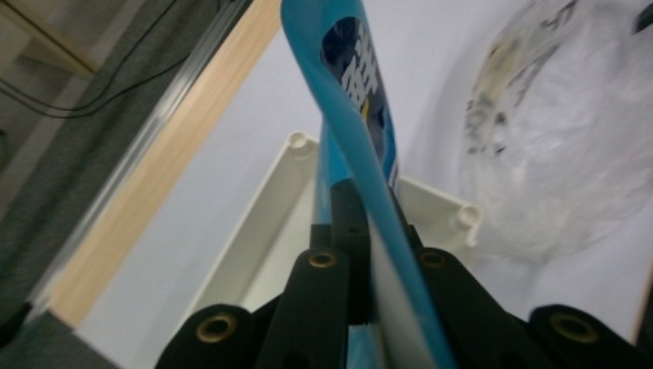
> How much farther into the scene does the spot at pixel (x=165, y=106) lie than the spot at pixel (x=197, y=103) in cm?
79.4
